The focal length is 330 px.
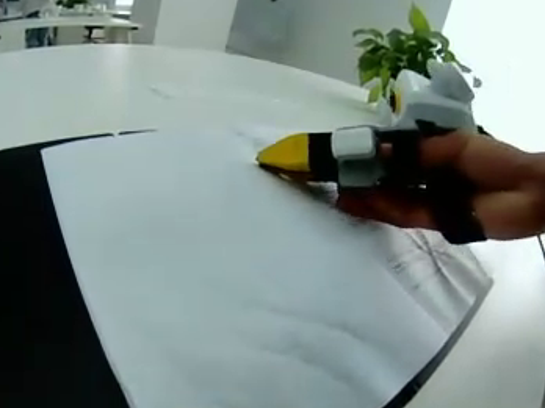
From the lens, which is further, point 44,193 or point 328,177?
point 328,177

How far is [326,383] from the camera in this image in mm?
139

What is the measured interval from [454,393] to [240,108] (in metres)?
0.443

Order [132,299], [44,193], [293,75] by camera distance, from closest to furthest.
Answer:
[132,299] → [44,193] → [293,75]

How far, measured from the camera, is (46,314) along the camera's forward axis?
0.119 m

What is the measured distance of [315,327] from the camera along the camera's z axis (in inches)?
6.53

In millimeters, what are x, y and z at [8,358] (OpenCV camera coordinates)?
(-109, 61, 93)

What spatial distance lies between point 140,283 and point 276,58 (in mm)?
3403

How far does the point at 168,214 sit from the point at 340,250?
0.122 metres

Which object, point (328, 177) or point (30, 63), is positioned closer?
point (328, 177)

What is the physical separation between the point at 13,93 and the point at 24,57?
364 millimetres

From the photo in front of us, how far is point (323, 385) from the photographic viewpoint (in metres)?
0.138

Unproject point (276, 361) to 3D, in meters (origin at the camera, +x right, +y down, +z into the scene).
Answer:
(0.004, 0.073, 0.141)

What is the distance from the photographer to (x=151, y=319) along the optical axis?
138 mm

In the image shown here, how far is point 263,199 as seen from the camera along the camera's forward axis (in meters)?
0.257

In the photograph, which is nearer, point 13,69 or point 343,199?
point 343,199

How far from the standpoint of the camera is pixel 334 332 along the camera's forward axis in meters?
0.167

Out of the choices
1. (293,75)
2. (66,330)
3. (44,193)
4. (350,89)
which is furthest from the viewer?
(350,89)

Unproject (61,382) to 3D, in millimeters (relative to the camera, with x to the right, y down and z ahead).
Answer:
(-82, 69, 97)

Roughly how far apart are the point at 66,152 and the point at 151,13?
9.110ft

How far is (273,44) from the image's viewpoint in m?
3.146

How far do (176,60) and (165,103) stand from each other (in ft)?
1.363

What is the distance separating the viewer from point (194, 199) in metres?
0.230
